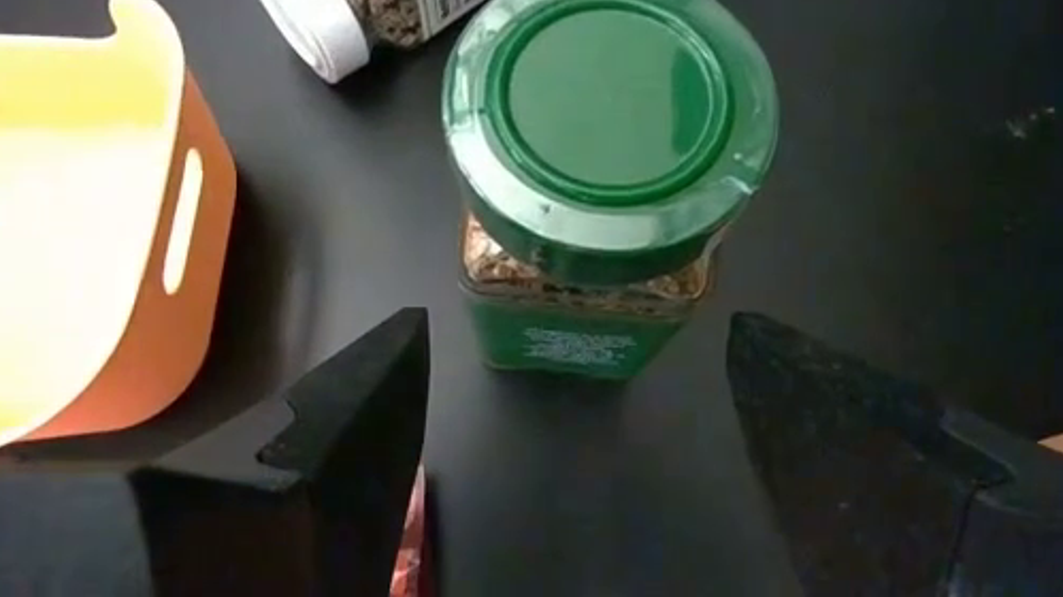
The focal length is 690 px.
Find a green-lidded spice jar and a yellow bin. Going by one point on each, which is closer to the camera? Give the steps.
Green-lidded spice jar: at (612, 92), depth: about 9.2 cm
Yellow bin: at (26, 173), depth: about 20.4 cm
Compare the depths: 9.2 < 20.4
Closer: green-lidded spice jar
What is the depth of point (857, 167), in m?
0.205
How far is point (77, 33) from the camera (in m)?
0.227
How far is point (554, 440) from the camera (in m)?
0.179
